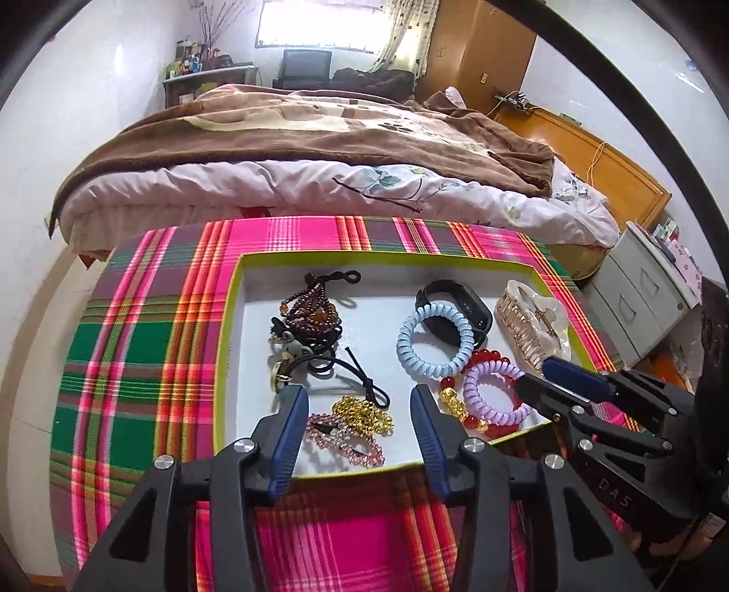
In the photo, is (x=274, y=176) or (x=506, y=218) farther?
(x=506, y=218)

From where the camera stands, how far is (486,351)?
0.200 m

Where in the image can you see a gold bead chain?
[362,412]

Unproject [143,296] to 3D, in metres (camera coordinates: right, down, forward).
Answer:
(-0.187, -0.019, 0.187)

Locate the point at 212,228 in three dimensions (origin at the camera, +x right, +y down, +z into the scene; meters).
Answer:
(-0.156, -0.094, 0.253)

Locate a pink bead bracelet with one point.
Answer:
[346,440]

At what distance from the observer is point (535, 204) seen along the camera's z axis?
2.189 feet

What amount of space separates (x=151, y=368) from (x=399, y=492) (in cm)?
18.1

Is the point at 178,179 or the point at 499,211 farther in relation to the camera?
the point at 499,211

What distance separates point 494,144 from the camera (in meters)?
1.112

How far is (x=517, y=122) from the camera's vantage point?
1395 mm

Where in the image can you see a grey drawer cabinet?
[638,296]

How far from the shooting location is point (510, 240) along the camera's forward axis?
349 mm

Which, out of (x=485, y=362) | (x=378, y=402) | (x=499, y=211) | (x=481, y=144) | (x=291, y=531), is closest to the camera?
(x=291, y=531)

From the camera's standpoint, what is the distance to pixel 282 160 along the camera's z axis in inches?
19.89

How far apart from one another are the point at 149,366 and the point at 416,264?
0.222 meters

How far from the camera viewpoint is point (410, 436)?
159 mm

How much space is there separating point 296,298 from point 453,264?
136 mm

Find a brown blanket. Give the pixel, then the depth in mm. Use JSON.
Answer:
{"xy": [319, 137], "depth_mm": 631}

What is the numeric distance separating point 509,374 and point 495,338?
0.129 feet

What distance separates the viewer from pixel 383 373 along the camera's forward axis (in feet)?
0.604
